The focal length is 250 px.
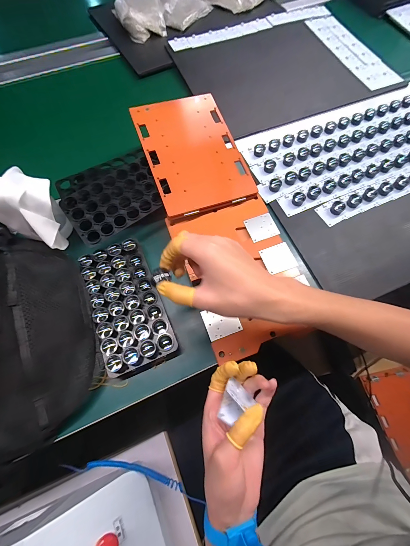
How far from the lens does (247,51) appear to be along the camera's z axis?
1.978ft

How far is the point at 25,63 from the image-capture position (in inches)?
24.98

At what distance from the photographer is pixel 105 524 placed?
358 millimetres

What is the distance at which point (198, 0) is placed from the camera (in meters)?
0.694

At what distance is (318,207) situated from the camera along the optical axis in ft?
1.514

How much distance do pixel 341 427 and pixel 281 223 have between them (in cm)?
40.1

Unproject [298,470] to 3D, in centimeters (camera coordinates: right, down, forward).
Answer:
(16.9, 35.7, 45.4)

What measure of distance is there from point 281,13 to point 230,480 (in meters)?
1.044

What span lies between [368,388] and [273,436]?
509 millimetres

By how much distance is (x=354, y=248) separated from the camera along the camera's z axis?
43.7cm

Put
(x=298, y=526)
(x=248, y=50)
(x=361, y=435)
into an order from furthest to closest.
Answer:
(x=248, y=50) > (x=361, y=435) > (x=298, y=526)

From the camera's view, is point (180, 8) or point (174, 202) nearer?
point (174, 202)

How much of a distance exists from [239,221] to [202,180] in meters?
0.094

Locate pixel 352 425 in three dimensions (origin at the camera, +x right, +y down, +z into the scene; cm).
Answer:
(28.1, 29.1, 47.8)

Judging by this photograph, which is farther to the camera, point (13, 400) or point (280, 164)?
point (280, 164)

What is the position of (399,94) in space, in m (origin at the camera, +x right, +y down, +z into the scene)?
(0.440, -0.404, 0.568)

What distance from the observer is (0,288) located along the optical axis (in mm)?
378

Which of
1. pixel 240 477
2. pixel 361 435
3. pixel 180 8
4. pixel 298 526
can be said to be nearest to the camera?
pixel 240 477

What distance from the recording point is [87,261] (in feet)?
1.284

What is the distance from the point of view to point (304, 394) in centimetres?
53.7

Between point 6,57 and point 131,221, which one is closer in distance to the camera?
point 131,221

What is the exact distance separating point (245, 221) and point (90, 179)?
0.278 metres

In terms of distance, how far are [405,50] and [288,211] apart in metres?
0.616
